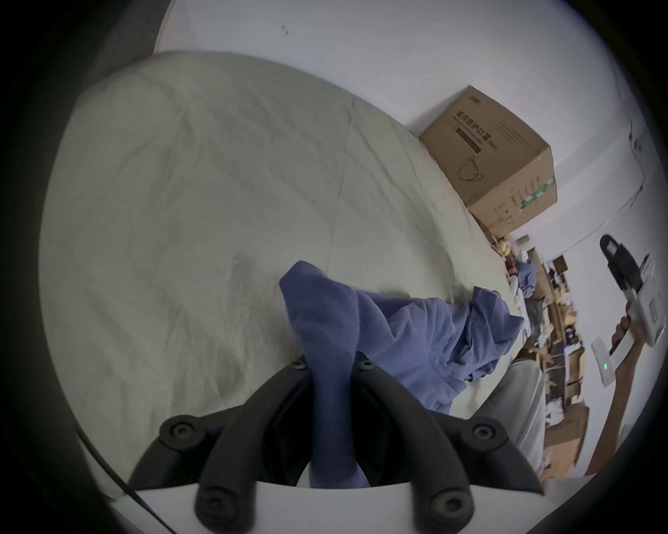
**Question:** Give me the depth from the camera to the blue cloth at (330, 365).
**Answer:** Roughly 0.089m.

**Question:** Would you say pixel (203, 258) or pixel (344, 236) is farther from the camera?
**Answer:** Pixel (344, 236).

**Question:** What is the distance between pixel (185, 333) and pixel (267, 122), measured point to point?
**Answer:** Roughly 0.298m.

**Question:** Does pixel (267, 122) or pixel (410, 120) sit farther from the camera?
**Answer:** Pixel (410, 120).

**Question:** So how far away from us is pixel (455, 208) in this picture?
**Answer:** Roughly 0.546m.

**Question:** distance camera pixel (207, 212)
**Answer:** Roughly 0.141m.

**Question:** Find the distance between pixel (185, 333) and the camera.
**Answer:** Roughly 0.100m.

